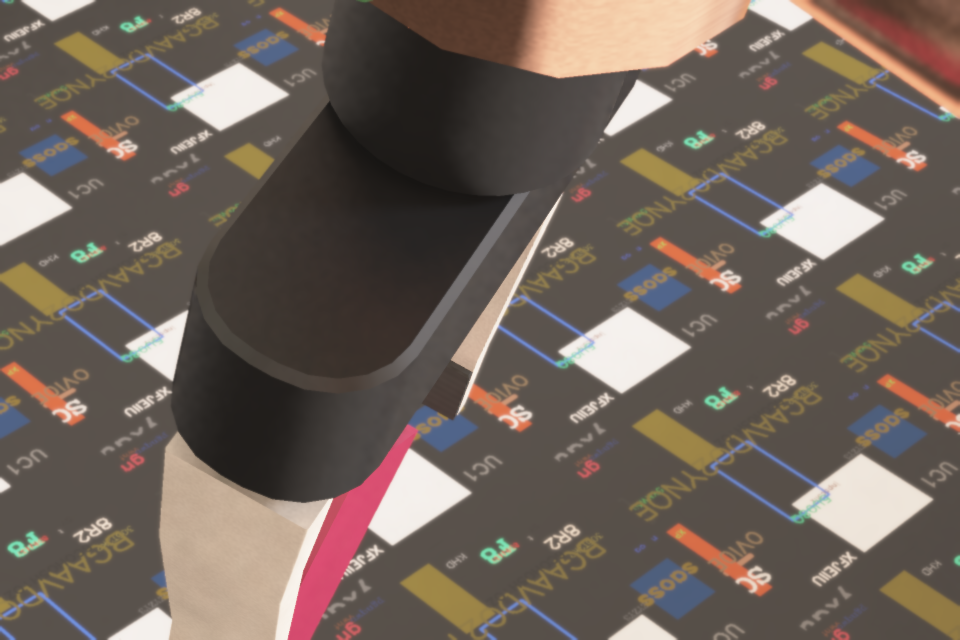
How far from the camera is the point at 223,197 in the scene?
2483mm

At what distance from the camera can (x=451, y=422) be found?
2240mm

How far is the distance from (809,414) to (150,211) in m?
0.656

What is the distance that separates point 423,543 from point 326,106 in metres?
1.674

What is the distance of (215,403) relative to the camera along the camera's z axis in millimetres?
447

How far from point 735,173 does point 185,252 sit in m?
0.532

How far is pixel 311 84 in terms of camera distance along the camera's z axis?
2629 millimetres

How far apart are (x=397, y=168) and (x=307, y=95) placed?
7.124 feet

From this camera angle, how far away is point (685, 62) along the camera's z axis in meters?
2.664

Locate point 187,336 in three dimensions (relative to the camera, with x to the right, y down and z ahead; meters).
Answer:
(-0.050, 0.003, 0.448)

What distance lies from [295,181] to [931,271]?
1.999 metres

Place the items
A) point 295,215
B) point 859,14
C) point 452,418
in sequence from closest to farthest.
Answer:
point 859,14
point 295,215
point 452,418

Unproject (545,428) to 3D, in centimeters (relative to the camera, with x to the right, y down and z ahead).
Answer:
(5.6, 9.2, 223.5)

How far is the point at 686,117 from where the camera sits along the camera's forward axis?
8.496ft

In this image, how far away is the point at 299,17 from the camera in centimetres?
272.3

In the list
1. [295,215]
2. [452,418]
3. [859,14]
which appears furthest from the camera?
[452,418]

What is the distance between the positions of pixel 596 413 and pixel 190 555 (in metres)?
1.760

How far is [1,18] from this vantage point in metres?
2.718

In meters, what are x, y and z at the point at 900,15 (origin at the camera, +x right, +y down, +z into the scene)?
(0.042, -0.030, 0.260)

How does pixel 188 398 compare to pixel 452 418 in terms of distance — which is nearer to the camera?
pixel 188 398

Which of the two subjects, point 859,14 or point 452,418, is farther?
point 452,418

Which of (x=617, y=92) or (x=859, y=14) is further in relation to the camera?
(x=617, y=92)

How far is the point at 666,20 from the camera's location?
0.407 m
